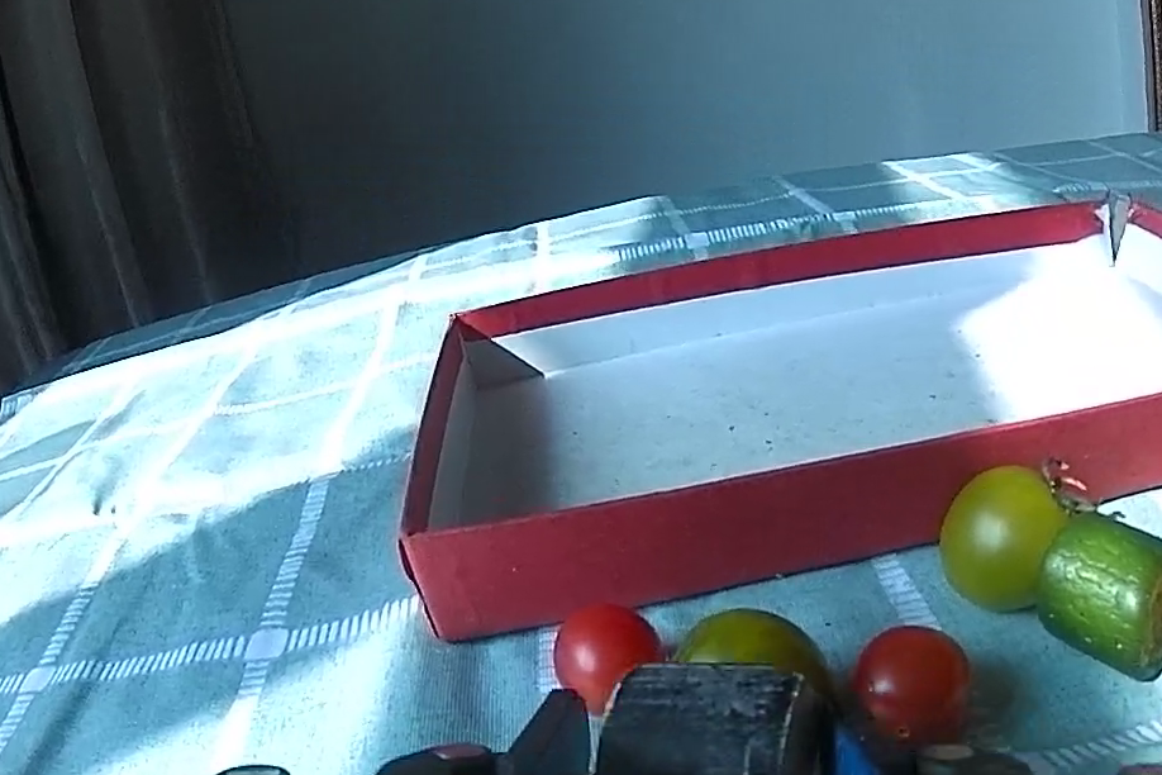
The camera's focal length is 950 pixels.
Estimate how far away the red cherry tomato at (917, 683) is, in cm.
19.5
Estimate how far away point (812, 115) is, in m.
1.144
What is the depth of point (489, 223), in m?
1.245
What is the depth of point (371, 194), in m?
1.231
